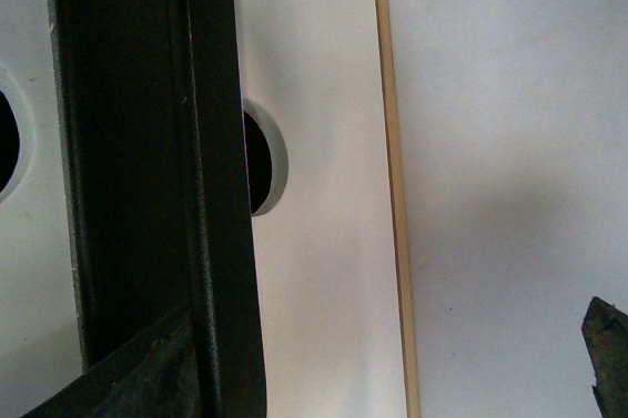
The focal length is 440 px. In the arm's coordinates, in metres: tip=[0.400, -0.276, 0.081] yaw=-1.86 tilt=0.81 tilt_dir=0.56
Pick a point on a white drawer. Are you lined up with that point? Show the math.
White drawer: at (28, 308)
Where the gripper would land if lowered straight down: (543, 264)
Error right in the image ≈ -0.052 m
Error up in the image ≈ 0.000 m
Image right, in the arm's axes = (cos(yaw), sin(yaw)) = (cos(-1.86), sin(-1.86)) = (-0.285, -0.958)
Image up, in the arm's axes = (-sin(yaw), cos(yaw)) = (0.958, -0.285)
Move = error right × image right + error up × image up = -0.052 × (-0.285, -0.958) + 0.000 × (0.958, -0.285) = (0.015, 0.050) m
New position = tip + move = (0.400, -0.276) + (0.015, 0.050) = (0.415, -0.226) m
Length of the move = √(0.015² + 0.050²) = 0.052 m
Lined up (within 0.02 m)? 0.052 ≥ 0.02, so no
